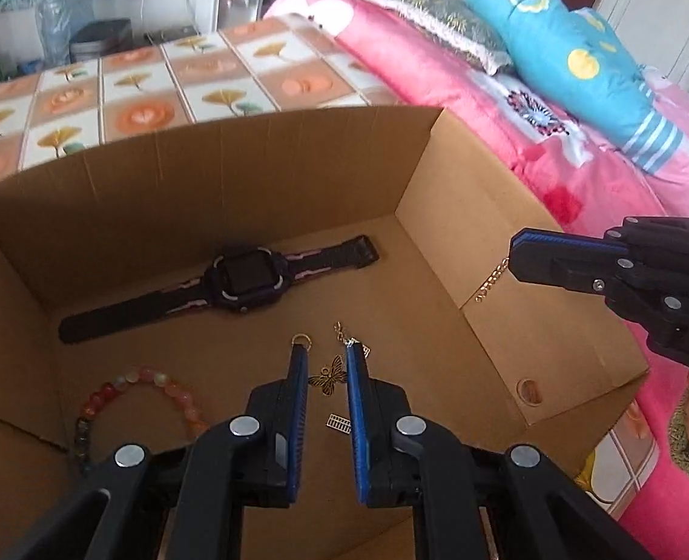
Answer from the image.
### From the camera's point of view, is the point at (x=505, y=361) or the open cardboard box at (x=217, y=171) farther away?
point at (x=505, y=361)

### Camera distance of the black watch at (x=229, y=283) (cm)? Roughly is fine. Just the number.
23

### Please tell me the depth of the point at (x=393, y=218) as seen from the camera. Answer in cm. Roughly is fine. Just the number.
32

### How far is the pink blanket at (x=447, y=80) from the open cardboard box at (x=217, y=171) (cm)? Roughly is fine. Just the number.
37

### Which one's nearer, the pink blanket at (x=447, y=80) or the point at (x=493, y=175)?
point at (x=493, y=175)

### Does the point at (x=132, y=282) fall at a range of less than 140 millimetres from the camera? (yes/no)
No.

